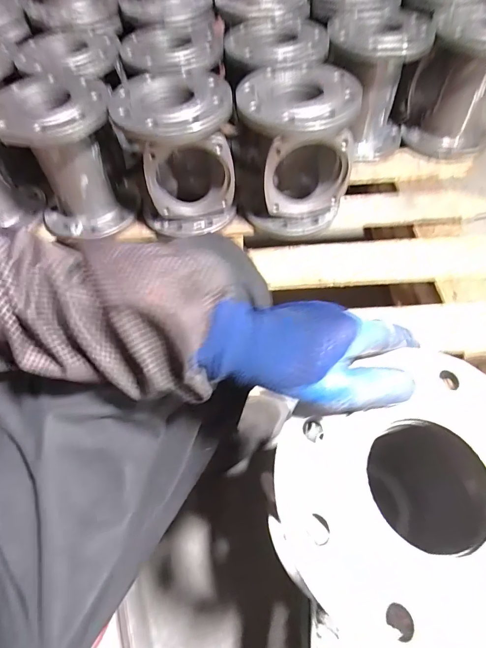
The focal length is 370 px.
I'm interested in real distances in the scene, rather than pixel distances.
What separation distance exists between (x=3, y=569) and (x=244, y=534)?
39.9 cm

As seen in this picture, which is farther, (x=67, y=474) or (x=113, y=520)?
(x=113, y=520)

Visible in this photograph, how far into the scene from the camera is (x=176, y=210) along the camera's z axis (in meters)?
0.694

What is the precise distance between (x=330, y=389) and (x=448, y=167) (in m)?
0.782

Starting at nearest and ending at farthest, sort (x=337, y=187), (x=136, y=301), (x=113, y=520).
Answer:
(x=136, y=301) < (x=113, y=520) < (x=337, y=187)

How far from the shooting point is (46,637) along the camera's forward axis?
285 millimetres

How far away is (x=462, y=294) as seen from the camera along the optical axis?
2.130 ft

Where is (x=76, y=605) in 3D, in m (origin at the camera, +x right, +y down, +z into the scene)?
(-0.138, 0.234, 0.305)

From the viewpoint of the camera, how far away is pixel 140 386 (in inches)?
10.02

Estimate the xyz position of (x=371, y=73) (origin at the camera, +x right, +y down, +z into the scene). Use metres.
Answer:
(0.236, -0.462, 0.675)

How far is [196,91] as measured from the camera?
592mm

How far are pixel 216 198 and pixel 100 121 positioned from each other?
225 millimetres

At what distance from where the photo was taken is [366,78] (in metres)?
0.686

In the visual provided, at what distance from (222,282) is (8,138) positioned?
1.740 ft

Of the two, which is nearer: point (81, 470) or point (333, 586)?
point (81, 470)

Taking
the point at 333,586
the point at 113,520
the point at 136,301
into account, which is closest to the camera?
the point at 136,301

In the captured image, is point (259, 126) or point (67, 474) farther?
point (259, 126)

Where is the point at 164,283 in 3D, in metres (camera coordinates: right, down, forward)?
(-0.049, -0.025, 0.229)

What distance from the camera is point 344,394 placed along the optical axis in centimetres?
23.5

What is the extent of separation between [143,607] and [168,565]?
0.063 meters

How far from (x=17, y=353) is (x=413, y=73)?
972 millimetres

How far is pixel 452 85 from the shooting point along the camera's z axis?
0.724m

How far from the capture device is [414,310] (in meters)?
0.575
